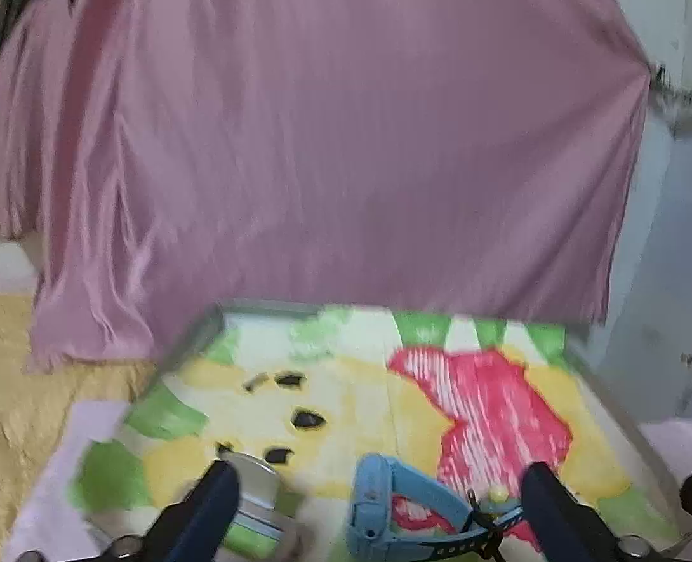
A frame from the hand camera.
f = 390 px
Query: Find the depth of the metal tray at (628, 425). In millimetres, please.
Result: Estimated at 234 mm.
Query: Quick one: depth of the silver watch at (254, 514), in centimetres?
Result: About 14.8 cm.
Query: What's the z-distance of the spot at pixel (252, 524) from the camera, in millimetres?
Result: Approximately 144 mm.
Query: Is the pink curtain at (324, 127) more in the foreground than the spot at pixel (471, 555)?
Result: no
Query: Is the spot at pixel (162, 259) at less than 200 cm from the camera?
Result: yes
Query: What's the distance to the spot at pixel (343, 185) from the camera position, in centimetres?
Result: Close to 89.7 cm.
